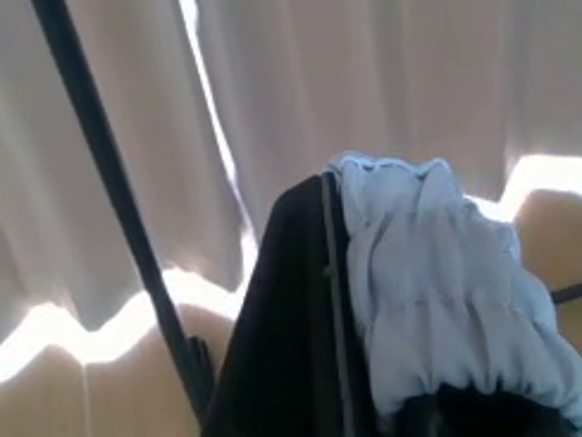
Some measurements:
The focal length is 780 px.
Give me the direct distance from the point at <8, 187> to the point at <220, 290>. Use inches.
13.4 inches
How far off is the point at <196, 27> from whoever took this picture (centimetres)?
89.3 centimetres
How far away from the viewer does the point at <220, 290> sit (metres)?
1.144 metres
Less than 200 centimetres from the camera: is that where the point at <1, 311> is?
yep
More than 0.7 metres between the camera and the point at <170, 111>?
yep
